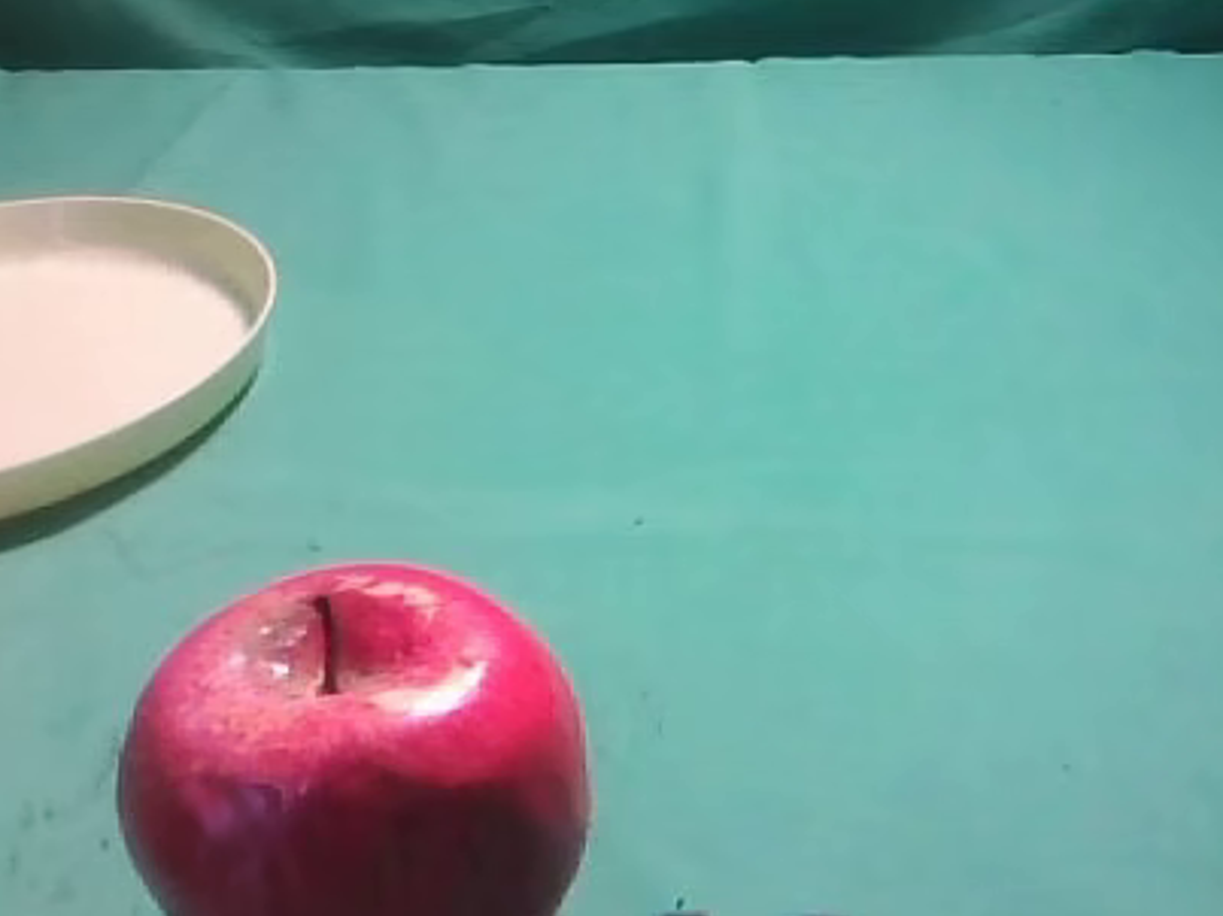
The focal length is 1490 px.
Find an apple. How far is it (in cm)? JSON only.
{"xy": [356, 781], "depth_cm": 22.7}
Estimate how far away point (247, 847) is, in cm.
22.8
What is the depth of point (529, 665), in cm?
25.3
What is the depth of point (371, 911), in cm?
23.4
